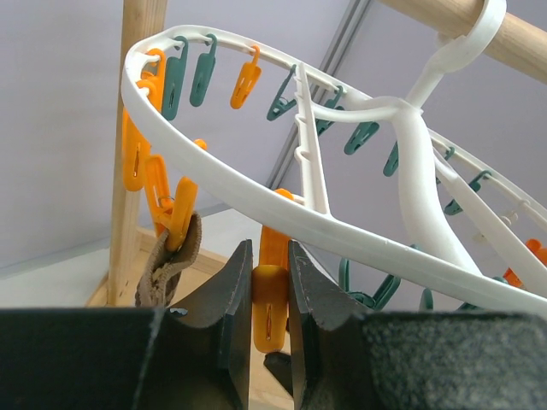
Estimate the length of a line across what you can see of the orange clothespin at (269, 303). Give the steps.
True size: about 5.3 cm
Edges: (268, 352), (271, 229)
Size in pixels = sqrt((271 - 268)^2 + (352 - 229)^2) = 123 px
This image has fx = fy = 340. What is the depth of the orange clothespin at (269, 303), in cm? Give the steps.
Depth = focal length * true size / size in pixels = 340 * 5.3 / 123 = 14.7 cm
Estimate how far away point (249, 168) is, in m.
0.850
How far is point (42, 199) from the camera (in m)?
0.508
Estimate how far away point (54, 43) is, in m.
0.387
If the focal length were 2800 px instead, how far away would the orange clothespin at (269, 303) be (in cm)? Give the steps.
Depth = focal length * true size / size in pixels = 2800 * 5.3 / 123 = 120.7 cm
